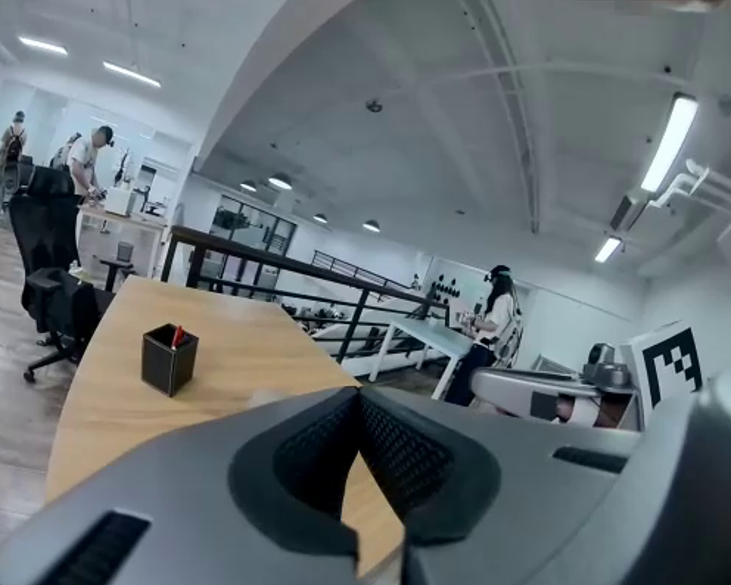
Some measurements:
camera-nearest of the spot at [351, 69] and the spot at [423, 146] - The spot at [351, 69].
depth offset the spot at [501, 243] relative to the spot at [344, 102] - 2.2 meters.
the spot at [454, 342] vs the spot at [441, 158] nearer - The spot at [454, 342].
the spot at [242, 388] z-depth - 0.5 meters.
